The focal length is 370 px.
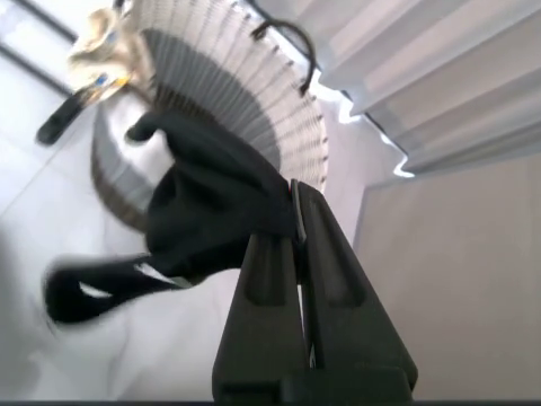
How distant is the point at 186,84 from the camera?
85.5 centimetres

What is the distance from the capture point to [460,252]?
1.06 meters

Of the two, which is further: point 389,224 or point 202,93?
point 389,224

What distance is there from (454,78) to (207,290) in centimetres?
109.6

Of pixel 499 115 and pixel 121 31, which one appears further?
pixel 499 115

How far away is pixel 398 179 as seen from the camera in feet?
4.78

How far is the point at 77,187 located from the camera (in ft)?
2.80

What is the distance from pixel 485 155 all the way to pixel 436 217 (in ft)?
1.58

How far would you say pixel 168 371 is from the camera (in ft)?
2.83

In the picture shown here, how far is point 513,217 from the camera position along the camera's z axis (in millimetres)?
1013

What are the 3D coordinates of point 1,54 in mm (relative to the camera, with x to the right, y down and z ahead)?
(-632, -348, 826)

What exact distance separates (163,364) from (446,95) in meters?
1.29

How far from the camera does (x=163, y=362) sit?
2.837 feet

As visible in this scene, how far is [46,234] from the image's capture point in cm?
79.3

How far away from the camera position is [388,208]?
134.4 cm

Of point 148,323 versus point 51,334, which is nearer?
point 51,334

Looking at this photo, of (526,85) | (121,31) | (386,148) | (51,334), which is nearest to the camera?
(121,31)

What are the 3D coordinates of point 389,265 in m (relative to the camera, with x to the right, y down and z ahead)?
(0.384, 0.203, 1.196)

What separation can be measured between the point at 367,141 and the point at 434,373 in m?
0.95

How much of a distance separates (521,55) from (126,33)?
3.938 ft

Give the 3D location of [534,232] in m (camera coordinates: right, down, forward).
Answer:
(0.679, 0.077, 0.951)

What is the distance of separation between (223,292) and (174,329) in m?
0.17

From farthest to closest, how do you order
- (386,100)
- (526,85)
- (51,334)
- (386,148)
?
(386,148), (386,100), (526,85), (51,334)
